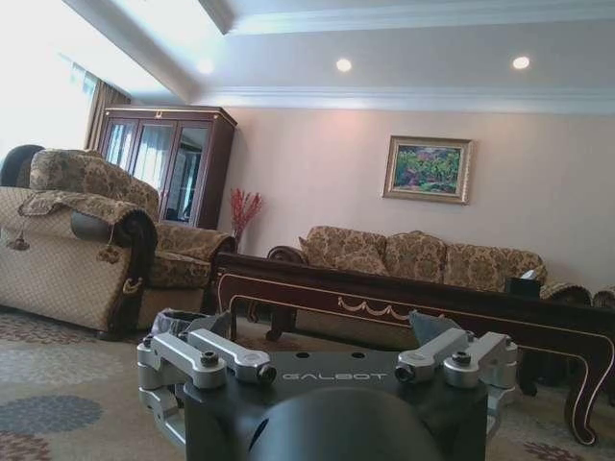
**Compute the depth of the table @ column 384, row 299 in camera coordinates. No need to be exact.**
Its depth is about 1.6 m.

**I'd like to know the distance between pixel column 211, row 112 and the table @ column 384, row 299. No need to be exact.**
~3.1 m

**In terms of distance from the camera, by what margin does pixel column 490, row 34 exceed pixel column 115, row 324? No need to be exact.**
1.1 m behind.

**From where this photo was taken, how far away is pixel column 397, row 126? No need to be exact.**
The camera is 3.9 m from pixel column 397, row 126.

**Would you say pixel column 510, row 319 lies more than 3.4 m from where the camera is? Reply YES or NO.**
NO.

